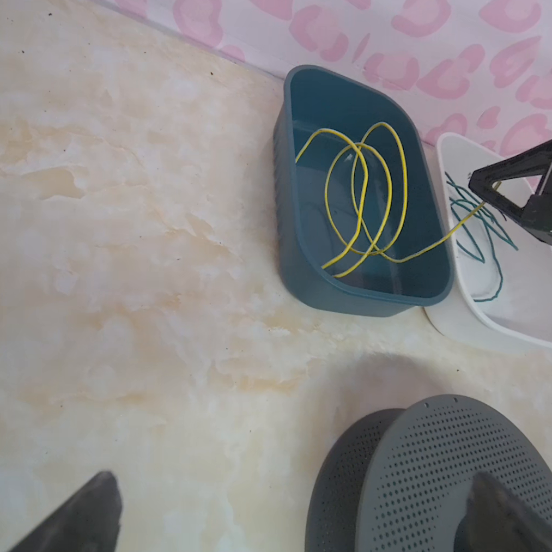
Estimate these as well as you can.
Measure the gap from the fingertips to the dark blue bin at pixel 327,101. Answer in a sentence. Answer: Distance from the claw tips to the dark blue bin at pixel 327,101 is estimated at 399 millimeters.
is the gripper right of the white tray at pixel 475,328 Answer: No
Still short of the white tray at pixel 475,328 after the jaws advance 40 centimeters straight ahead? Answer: No
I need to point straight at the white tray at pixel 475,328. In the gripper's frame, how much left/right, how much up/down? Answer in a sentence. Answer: The alignment correction needed for the white tray at pixel 475,328 in the end effector's frame is 182 millimeters to the right and 105 millimeters down.
